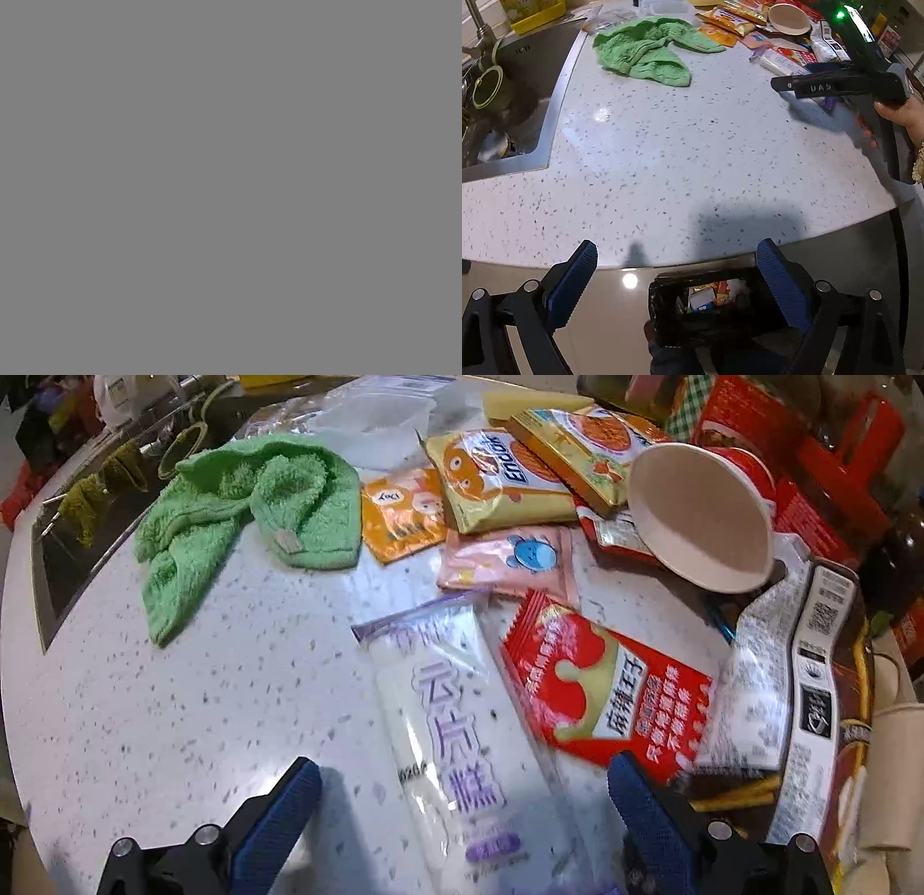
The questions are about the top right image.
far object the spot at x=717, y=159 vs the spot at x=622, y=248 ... the spot at x=717, y=159
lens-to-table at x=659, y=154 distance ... 185 mm
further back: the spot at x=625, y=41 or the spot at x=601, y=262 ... the spot at x=625, y=41
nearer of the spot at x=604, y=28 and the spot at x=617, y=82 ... the spot at x=617, y=82
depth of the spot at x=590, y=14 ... 307 mm
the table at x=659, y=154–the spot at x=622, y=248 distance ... 86 mm
